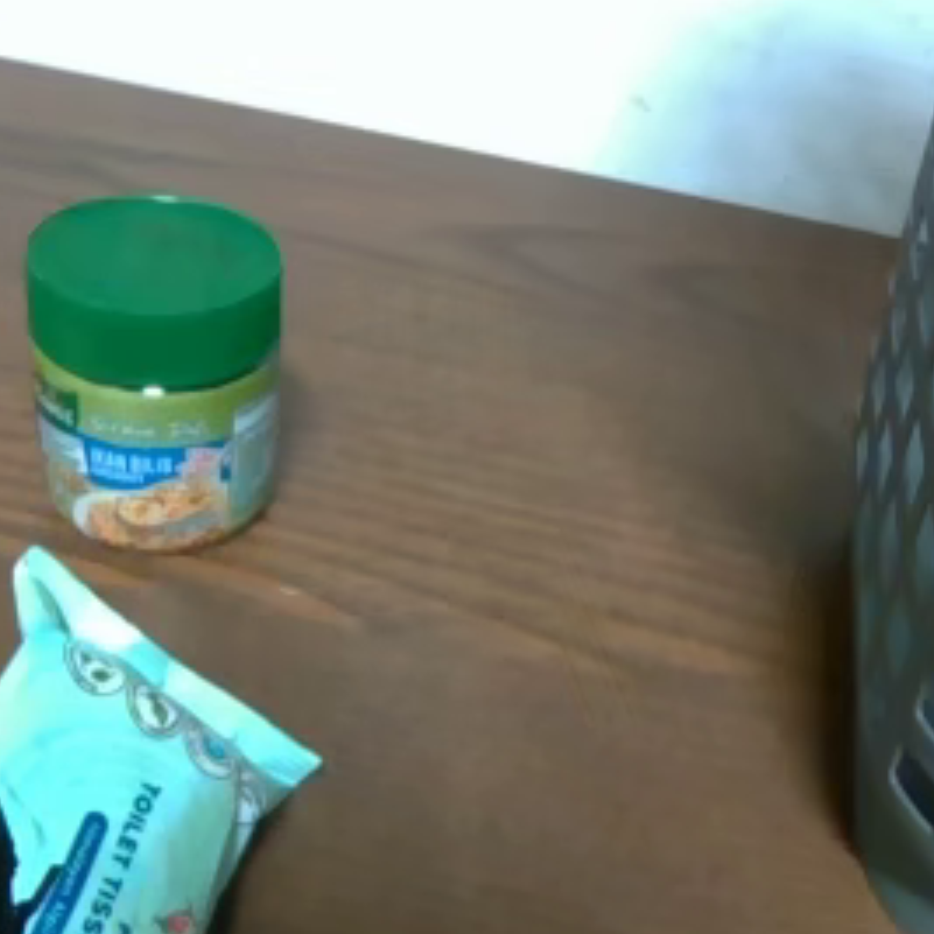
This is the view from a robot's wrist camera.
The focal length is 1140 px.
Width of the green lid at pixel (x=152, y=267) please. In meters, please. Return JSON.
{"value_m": 0.062}
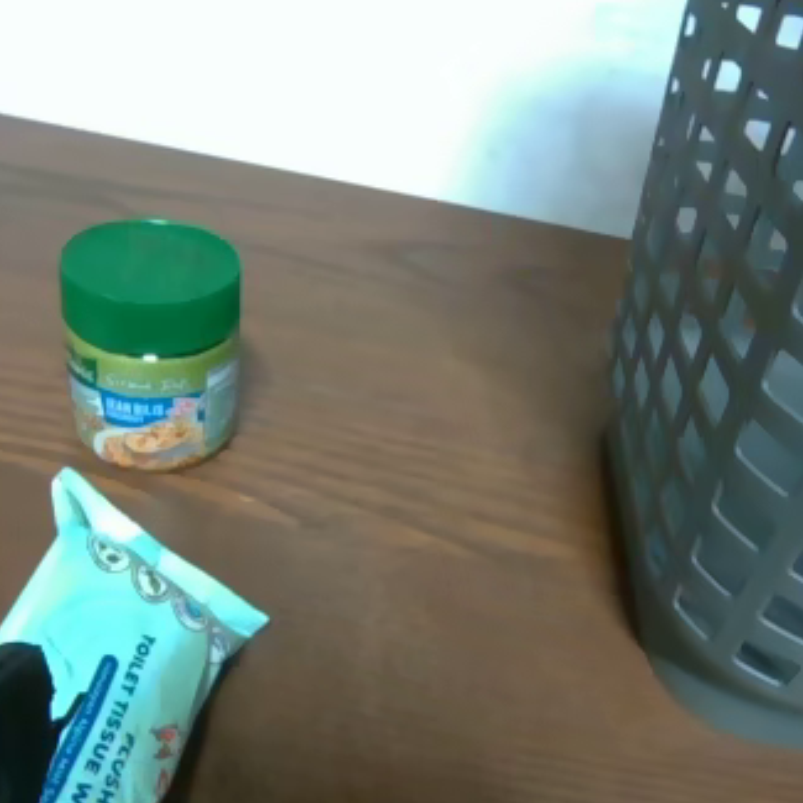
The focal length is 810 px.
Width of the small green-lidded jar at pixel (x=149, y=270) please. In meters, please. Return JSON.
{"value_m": 0.061}
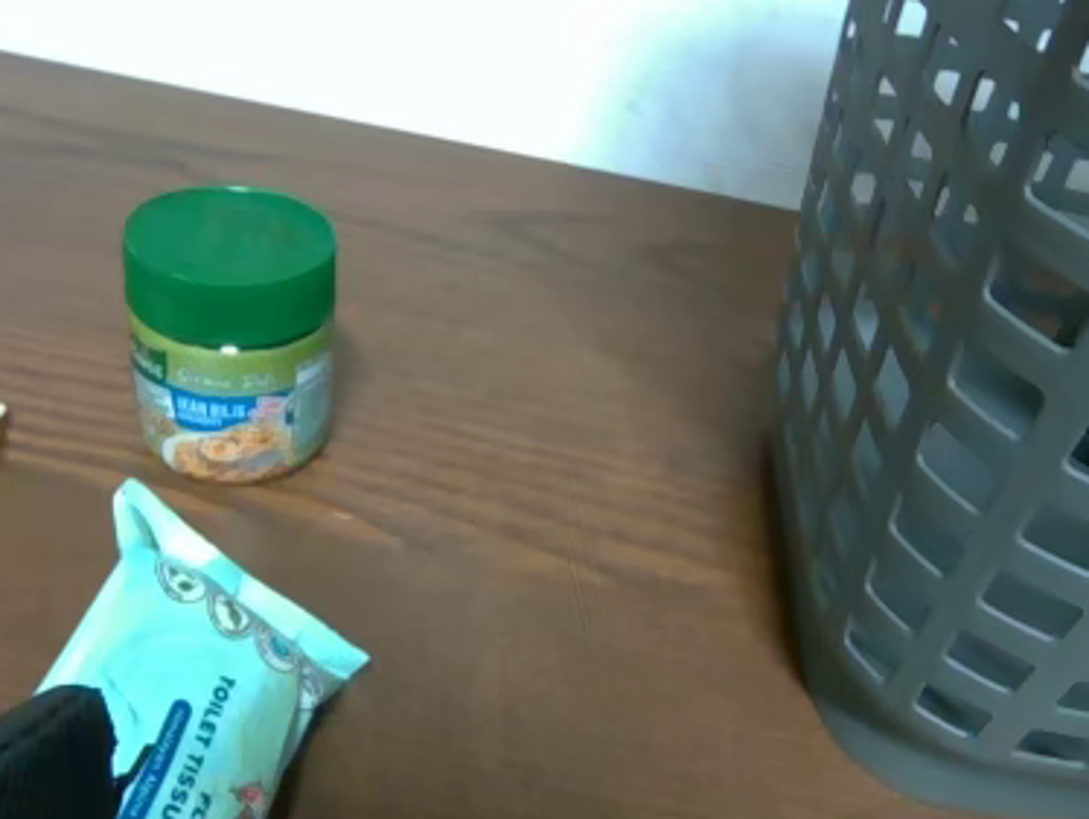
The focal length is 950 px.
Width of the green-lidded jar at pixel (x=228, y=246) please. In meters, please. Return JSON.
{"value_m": 0.061}
